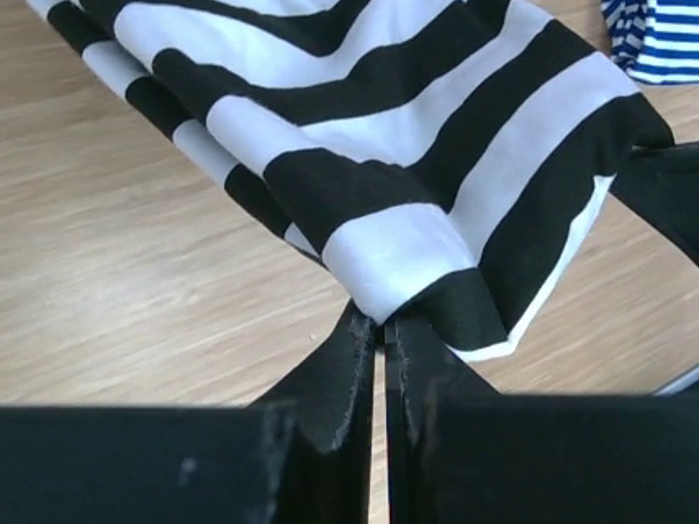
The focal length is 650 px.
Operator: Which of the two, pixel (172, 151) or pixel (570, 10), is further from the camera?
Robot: Pixel (570, 10).
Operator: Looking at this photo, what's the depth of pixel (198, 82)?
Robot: About 15.7 centimetres.
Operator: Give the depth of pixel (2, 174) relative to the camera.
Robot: About 24.5 centimetres.
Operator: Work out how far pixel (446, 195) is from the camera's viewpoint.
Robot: About 18.2 centimetres.
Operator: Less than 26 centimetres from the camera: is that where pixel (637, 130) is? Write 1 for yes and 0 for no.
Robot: 1
